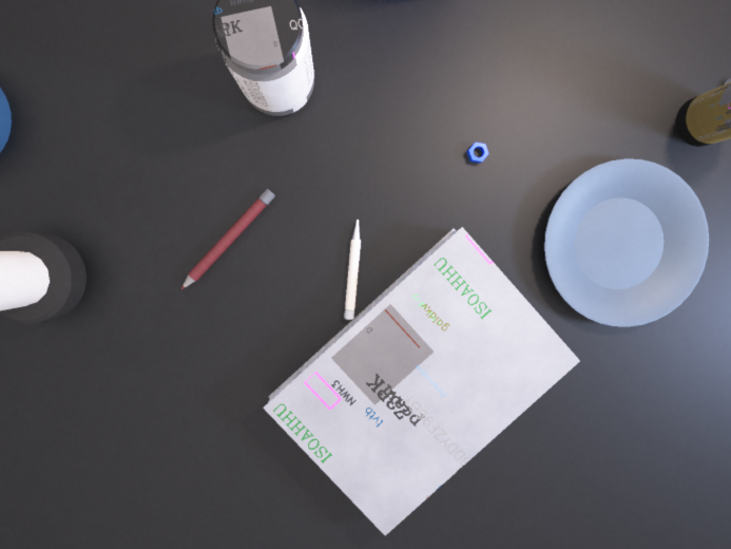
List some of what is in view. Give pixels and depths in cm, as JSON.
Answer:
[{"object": "book", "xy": [421, 380], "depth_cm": 46.5}, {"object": "pen", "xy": [229, 238], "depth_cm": 47.5}, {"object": "plate", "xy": [627, 243], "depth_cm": 50.1}]

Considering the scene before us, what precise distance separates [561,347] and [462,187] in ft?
0.560

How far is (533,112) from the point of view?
0.494 m

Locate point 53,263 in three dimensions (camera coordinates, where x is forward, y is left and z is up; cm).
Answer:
(44.4, 26.6, 0.9)

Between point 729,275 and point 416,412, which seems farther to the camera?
point 729,275

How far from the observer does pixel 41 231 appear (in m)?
0.476

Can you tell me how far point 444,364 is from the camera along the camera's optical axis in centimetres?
46.6

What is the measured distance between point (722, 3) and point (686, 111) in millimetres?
109

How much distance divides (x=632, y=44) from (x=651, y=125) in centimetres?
7.6

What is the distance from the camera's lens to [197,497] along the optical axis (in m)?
0.496

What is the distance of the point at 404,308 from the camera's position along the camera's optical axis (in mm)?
461

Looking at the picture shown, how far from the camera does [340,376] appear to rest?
46.1cm

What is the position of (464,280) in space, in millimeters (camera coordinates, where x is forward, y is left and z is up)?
(463, -87, -5)

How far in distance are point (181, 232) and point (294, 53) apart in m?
0.204

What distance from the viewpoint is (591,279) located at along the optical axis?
1.642 ft

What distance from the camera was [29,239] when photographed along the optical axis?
0.442m
